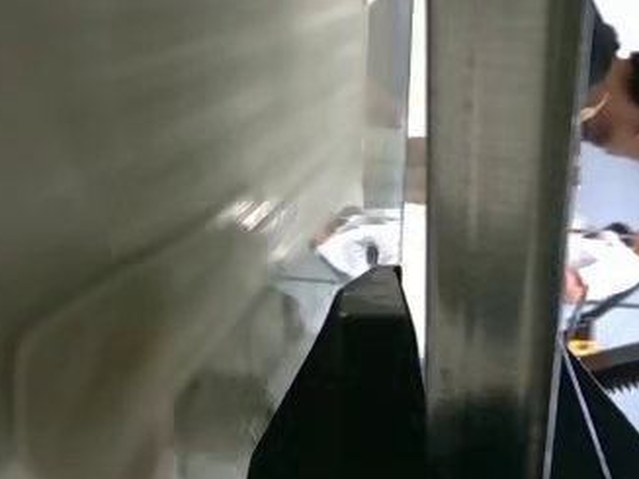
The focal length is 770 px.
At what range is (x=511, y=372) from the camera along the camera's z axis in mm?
59

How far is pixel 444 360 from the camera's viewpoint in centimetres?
5.9

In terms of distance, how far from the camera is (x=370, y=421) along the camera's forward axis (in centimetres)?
6.8

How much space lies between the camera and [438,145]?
5.8 centimetres

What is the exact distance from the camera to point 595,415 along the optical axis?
7.3 cm

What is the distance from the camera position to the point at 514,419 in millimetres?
60
